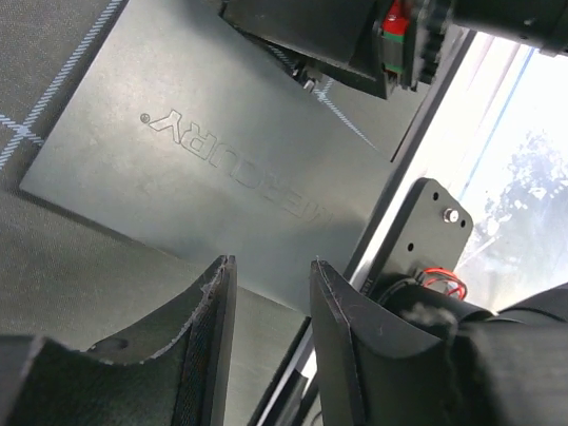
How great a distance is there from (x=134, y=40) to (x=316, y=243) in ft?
0.416

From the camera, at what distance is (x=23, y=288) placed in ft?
0.563

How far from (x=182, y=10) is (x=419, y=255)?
21.3cm

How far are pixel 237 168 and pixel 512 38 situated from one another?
0.119 metres

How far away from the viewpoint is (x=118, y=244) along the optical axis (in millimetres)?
190

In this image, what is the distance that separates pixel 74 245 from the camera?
0.589ft

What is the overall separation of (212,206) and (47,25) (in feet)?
0.318

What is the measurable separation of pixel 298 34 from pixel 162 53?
6.2 centimetres

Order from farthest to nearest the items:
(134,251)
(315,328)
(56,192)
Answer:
(134,251), (56,192), (315,328)

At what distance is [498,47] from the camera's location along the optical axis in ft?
1.036

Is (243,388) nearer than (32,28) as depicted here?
No

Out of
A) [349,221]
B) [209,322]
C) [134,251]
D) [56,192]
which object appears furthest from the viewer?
[349,221]

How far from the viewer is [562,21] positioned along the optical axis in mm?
130

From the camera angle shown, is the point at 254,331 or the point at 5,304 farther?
the point at 254,331

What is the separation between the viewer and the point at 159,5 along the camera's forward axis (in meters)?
0.160

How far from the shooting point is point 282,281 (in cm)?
21.2

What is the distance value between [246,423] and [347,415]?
19.5 centimetres

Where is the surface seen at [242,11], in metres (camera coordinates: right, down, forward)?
(-0.019, -0.095, 0.195)

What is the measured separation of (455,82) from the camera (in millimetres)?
296

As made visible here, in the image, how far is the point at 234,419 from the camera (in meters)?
0.239

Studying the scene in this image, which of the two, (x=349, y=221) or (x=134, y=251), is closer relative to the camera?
(x=134, y=251)

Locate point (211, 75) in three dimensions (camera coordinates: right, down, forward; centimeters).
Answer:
(-3.1, -5.8, 17.5)

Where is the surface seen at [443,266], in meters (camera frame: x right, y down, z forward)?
(0.116, 0.039, 0.303)
